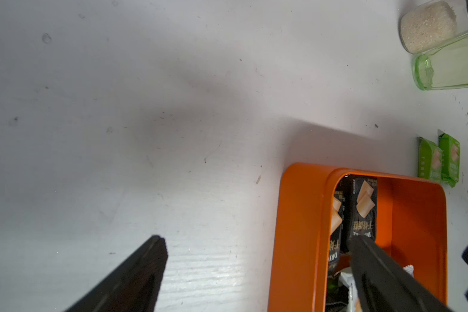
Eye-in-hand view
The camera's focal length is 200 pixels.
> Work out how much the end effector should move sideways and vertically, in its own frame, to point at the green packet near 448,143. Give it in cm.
right: 32.3; down: 8.6
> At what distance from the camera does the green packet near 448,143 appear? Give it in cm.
34.2
